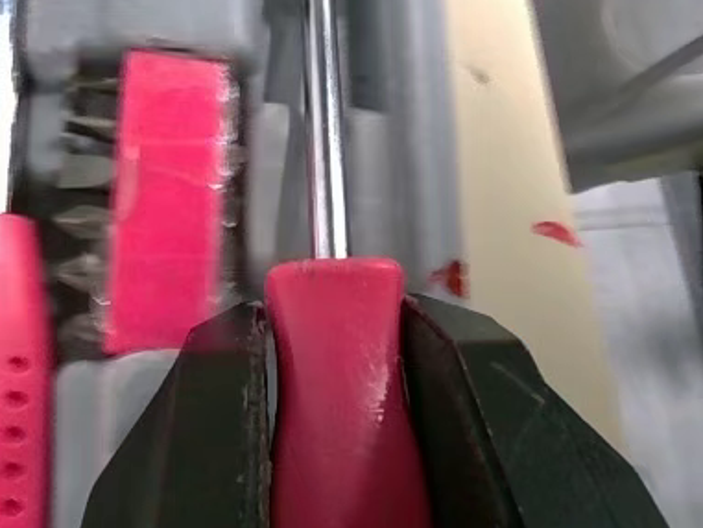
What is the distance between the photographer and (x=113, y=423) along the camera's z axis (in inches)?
3.78

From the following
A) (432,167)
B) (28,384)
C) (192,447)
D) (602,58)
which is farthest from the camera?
(602,58)

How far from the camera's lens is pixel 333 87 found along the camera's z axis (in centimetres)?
11.8

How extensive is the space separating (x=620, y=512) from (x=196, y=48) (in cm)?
8.4

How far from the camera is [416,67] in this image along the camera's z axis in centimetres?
12.2

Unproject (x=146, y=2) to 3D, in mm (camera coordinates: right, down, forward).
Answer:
(-31, -40, 108)

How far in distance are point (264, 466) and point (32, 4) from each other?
7.8 cm

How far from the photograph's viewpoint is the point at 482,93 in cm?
14.7

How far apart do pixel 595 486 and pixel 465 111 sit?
0.094 meters

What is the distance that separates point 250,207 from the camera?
0.111m

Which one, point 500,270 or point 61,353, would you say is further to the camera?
point 500,270

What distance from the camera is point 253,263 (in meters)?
0.109

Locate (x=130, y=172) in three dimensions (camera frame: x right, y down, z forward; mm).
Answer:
(-32, -13, 102)

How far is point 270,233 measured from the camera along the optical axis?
11.1cm

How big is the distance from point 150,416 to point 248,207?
0.045m

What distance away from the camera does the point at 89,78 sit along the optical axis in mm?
106

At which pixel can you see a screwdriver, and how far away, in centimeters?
(323,292), 9.3 centimeters

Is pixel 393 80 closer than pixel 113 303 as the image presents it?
No
